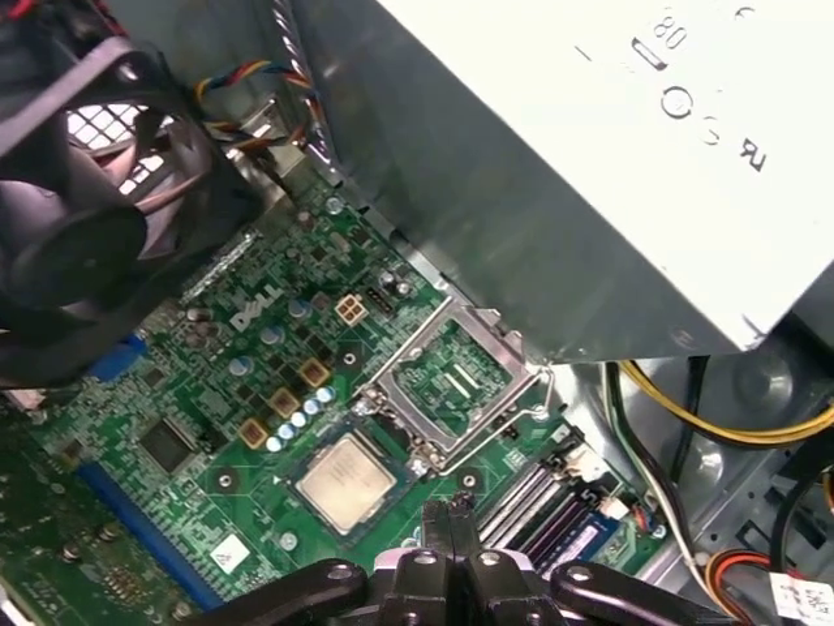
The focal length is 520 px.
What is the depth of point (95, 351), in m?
0.17
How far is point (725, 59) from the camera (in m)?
0.10
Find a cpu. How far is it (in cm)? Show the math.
Location: (345, 480)
Edges: (319, 453), (377, 510)
Apparent span = √((377 − 319)² + (510 − 453)²) = 81 px
True span ≈ 3.4 cm
Depth = focal length × true span ÷ apparent span = 520 × 3.4 ÷ 81 = 21.8 cm
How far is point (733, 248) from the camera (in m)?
0.09
